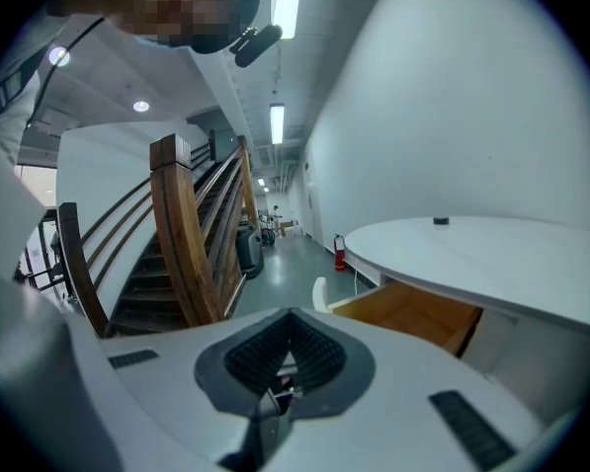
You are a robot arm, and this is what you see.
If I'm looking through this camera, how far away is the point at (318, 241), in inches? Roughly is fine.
About 124 inches.

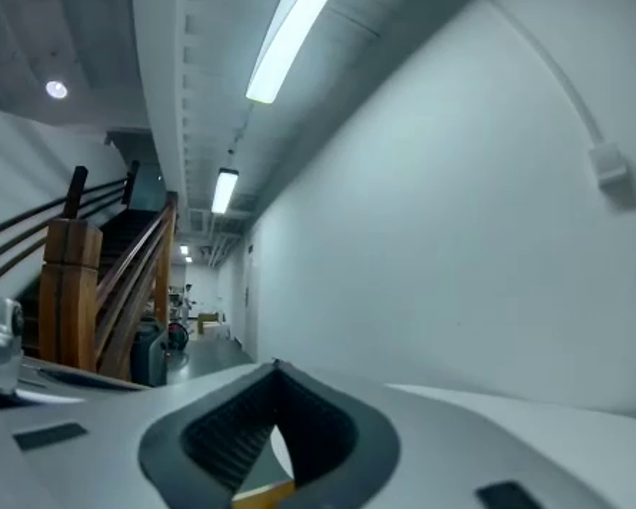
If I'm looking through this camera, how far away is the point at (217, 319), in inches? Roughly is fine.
About 179 inches.

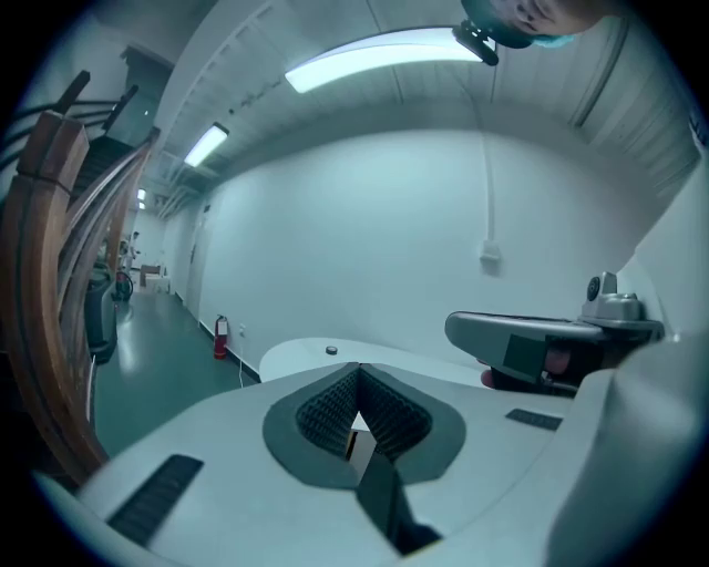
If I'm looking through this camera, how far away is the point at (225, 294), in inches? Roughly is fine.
About 59 inches.

